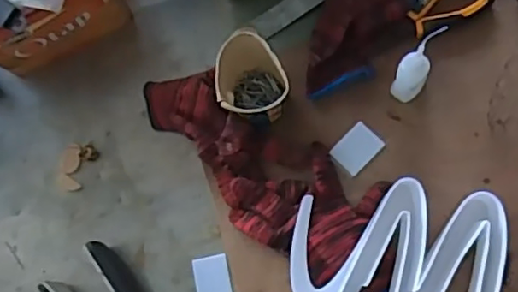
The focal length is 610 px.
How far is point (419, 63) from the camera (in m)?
0.61
